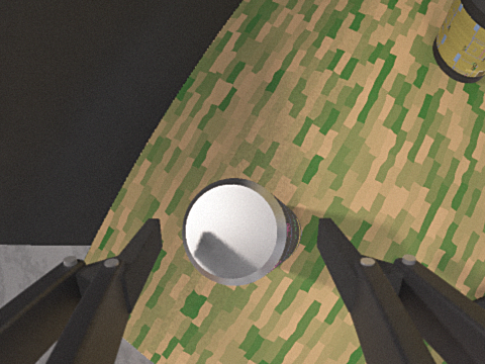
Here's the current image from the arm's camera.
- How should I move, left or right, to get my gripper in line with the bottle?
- right
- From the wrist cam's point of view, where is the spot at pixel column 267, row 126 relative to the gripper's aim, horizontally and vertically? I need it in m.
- right by 0.026 metres, then up by 0.028 metres
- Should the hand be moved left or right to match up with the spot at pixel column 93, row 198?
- left
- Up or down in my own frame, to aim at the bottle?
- up
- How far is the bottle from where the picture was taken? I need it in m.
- roughly 0.191 metres
